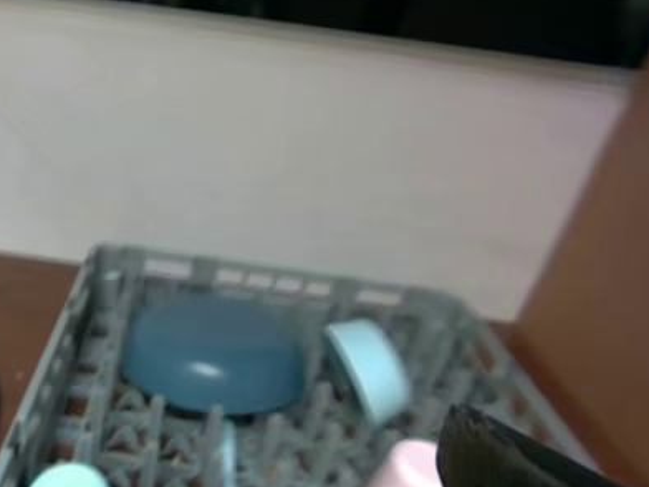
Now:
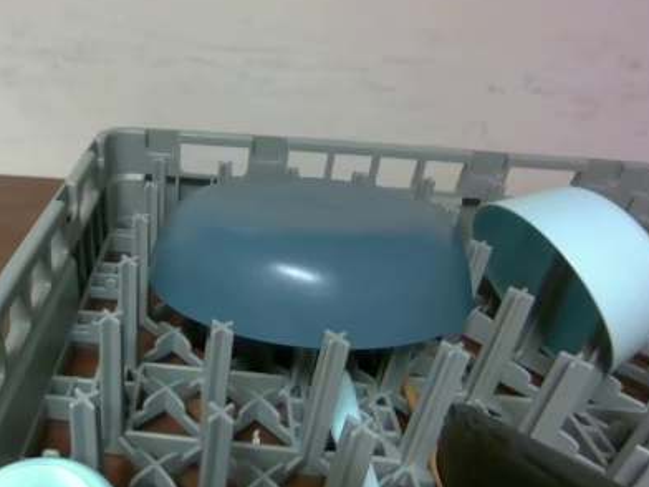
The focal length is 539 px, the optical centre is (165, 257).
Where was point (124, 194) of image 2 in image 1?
[106, 289]
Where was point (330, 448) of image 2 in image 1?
[212, 467]
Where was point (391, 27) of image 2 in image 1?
[295, 182]
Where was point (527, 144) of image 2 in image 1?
[387, 264]
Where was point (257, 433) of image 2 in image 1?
[177, 455]
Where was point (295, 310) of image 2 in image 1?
[199, 390]
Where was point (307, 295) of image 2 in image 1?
[208, 382]
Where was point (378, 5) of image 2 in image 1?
[287, 168]
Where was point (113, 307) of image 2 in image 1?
[95, 371]
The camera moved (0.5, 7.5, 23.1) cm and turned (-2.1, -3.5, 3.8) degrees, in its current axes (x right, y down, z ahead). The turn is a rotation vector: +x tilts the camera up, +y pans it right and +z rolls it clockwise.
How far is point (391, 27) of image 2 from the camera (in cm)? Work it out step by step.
In image 1: (295, 182)
Lens distortion: small
Corrected for the turn = (295, 182) rotated by (2.1, 3.5, -3.8) degrees = (325, 151)
Parallax in y = 151 - 27 = 124 px
Pixels from centre = 151 - 257 = -106 px
Depth = (focal length * move down - pixels from centre * move ahead) / parallax = (539 * 7.5 - (-106) * 23.1) / 124 = (4042.5 - (-2448.6)) / 124 = 6491.1 / 124 = 52.3 cm
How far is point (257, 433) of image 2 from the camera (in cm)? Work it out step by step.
In image 1: (177, 455)
Lens distortion: small
Corrected for the turn = (177, 455) rotated by (2.1, 3.5, -3.8) degrees = (222, 431)
Parallax in x = 222 - 257 = -35 px
Pixels from centre = 222 - 165 = 57 px
Depth = (focal length * move right - pixels from centre * move ahead) / parallax = (539 * 0.5 - 57 * 23.1) / (-35) = (269.5 - 1316.7) / (-35) = -1047.2 / (-35) = 29.9 cm
